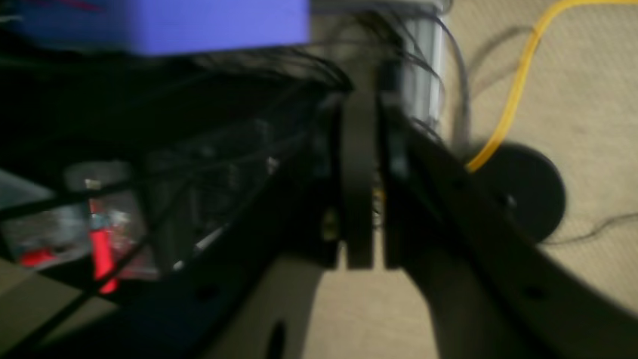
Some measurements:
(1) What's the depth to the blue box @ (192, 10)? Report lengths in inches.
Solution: The camera is 7.8 in from the blue box @ (192, 10).
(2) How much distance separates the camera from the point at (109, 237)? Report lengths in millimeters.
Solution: 529 mm, roughly.
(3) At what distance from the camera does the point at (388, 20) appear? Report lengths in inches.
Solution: Looks like 28.7 in.
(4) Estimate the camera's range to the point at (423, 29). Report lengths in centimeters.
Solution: Depth: 68.9 cm.
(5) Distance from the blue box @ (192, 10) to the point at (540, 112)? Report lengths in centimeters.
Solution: Approximately 64.5 cm.
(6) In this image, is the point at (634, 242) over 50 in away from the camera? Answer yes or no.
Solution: no
